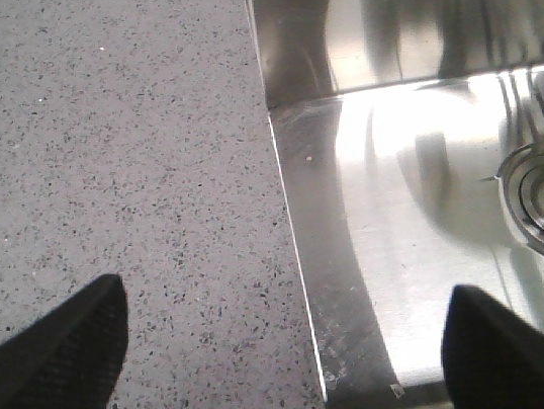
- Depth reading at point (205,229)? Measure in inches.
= 10.7
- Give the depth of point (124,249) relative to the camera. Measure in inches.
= 10.6
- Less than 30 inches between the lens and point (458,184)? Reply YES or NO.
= YES
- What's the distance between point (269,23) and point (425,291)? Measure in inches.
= 11.2
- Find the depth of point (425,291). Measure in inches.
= 18.6
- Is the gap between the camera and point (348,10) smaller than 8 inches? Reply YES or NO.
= NO
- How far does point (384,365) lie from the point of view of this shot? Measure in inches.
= 17.7
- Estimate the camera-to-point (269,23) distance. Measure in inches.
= 17.2
